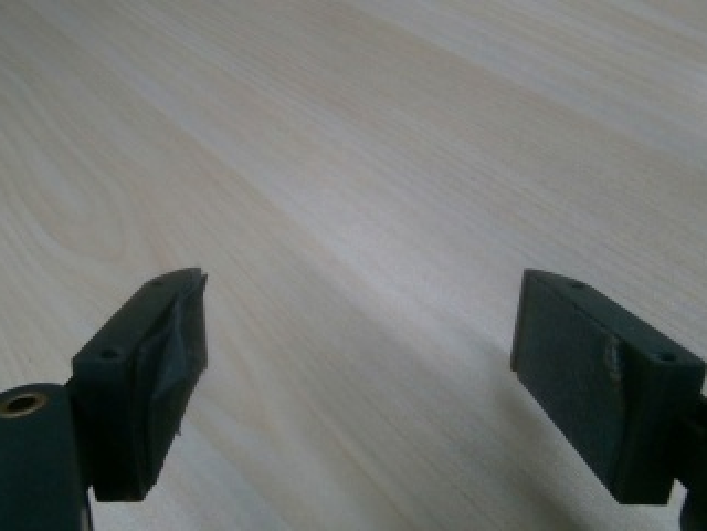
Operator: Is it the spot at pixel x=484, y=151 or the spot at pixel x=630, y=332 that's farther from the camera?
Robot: The spot at pixel x=484, y=151 is further away.
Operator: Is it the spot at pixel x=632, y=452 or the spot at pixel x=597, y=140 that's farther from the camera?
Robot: The spot at pixel x=597, y=140 is further away.
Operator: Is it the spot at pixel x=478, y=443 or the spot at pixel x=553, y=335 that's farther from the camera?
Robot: The spot at pixel x=478, y=443 is further away.
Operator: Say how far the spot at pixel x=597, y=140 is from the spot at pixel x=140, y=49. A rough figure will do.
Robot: About 18 cm, straight-line.
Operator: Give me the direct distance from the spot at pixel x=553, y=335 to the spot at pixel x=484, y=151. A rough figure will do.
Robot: Estimated: 8 cm.
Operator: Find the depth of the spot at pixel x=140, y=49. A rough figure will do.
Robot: 20 cm or so.
